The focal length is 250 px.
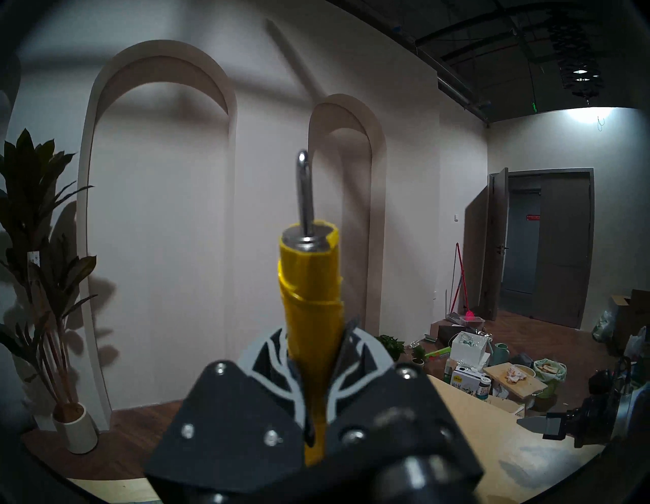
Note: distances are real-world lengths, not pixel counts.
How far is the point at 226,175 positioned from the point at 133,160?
1.786 ft

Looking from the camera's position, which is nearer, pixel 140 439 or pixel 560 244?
pixel 140 439

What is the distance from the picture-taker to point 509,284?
194.97 inches

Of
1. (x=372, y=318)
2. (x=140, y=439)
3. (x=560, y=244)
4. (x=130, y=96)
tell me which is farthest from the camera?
(x=560, y=244)

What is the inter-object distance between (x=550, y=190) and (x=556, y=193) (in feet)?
0.335

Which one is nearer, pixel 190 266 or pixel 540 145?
pixel 190 266

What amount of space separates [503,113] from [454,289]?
12.558 ft

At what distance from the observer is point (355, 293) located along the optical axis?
227.0 centimetres

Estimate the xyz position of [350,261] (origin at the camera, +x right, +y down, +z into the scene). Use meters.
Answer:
(0.280, 0.105, 2.209)

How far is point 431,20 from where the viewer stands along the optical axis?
124.44 inches

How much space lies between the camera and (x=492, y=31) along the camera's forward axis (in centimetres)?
263.5

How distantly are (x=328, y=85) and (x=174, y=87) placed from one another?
3.436 ft

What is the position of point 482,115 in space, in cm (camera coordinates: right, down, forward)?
(257.3, -211.3, 347.6)

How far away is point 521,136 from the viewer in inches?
127.99

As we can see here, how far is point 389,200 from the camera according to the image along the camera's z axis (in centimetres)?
215.2

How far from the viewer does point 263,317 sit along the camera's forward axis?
159.4cm

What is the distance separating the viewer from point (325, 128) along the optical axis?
195.2cm
